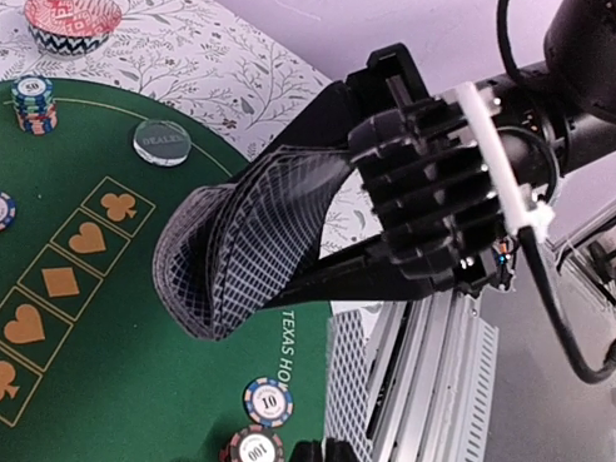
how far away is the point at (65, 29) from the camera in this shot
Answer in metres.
0.425 m
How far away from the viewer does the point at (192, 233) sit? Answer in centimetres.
12.7 cm
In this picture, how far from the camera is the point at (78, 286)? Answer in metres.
0.291 m
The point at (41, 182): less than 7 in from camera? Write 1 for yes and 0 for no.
0
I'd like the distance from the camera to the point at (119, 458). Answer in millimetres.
236 mm
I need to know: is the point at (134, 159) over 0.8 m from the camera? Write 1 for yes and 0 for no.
0
